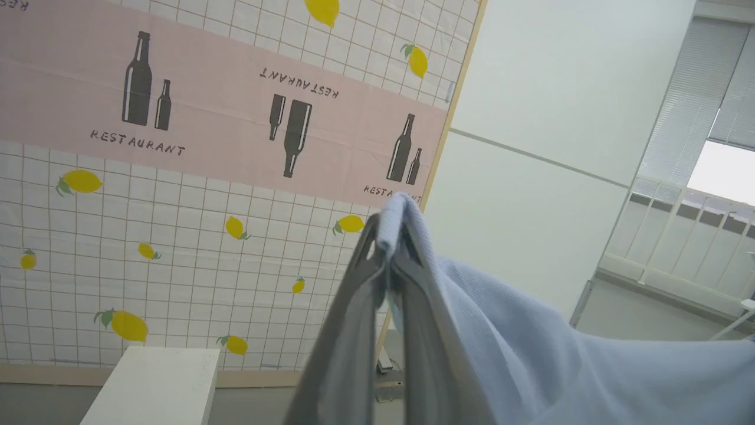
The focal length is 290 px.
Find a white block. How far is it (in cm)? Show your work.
Pixel: (158, 390)
Edge pixels: (104, 385), (214, 385)
Span in pixels = 214 − 104 = 110 px
Actual span ≈ 22.8 cm
Distance = focal length × actual span ÷ span in pixels = 290 × 22.8 ÷ 110 = 60.1 cm
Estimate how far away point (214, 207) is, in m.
0.667
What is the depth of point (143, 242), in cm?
64.7
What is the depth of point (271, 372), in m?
0.823
